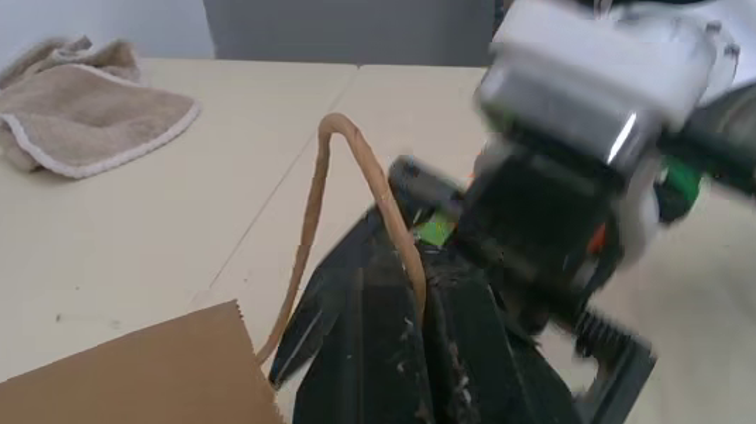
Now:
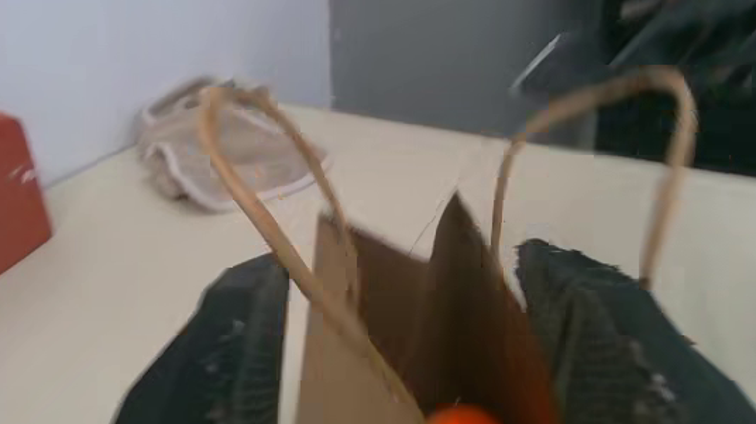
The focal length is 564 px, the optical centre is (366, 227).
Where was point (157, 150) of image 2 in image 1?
[1, 123]
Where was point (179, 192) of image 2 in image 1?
[34, 163]
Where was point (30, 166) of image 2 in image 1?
out of view
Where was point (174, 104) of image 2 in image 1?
[24, 72]
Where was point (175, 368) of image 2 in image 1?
on the gripper
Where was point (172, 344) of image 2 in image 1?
on the gripper
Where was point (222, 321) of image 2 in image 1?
on the gripper
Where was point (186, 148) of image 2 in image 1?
[36, 117]
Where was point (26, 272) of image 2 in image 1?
out of view
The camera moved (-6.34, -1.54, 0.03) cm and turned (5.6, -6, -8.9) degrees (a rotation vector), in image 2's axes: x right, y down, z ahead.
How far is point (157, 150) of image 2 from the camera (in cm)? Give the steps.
Same point in image 1: (1, 123)
Lens distortion: small
Without the rotation = (1, 123) rotated by (-5.6, 6, 8.9) degrees = (99, 137)
Disparity in x = 99 - 157 = -58 px
Pixels from centre = 99 - 366 = -267 px
Depth = (focal length × move right - pixels from centre × move ahead) / disparity = (564 × (-6.34) - (-267) × 0.03) / (-58) = (-3575.76 - (-8.01)) / (-58) = -3567.75 / (-58) = 61.5 cm
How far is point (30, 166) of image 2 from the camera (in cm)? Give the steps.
Same point in image 1: out of view, so can't triangulate
Estimated depth ≈ 50.3 cm
